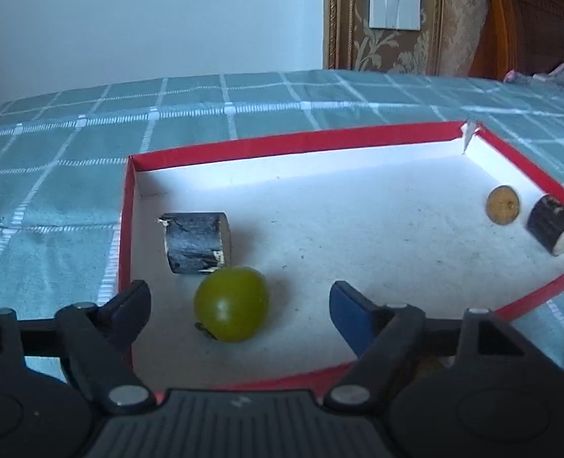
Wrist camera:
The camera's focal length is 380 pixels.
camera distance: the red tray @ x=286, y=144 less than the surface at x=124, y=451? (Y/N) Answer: N.
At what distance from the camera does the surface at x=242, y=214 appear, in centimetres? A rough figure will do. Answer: 26 centimetres.
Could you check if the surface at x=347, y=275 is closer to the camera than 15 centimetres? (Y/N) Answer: N.
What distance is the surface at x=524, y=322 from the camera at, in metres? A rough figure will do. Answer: 0.19 metres.
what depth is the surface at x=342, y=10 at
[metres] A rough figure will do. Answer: 0.73 metres.
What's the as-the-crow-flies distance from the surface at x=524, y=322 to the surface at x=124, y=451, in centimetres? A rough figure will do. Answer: 22 centimetres.
